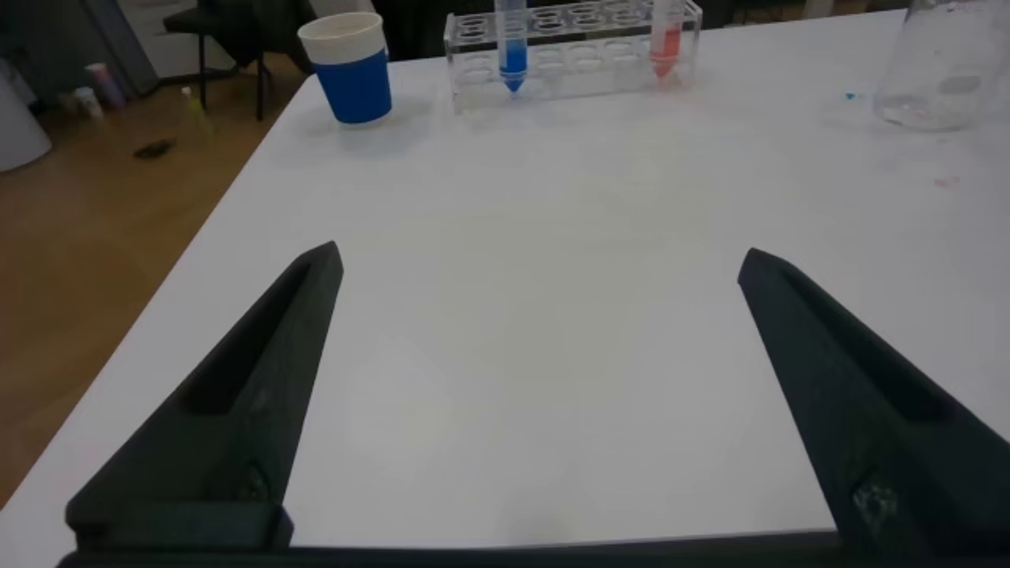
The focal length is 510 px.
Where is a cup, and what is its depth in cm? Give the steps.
Pixel: (341, 38)
Edge pixels: (317, 74), (386, 64)
Apparent span = √((386 − 317)² + (74 − 64)²) = 70 px
Actual span ≈ 6.3 cm
Depth = focal length × actual span / apparent span = 510 × 6.3 / 70 = 45.9 cm
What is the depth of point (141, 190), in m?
1.948
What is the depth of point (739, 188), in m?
0.375
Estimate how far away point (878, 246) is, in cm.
31.7
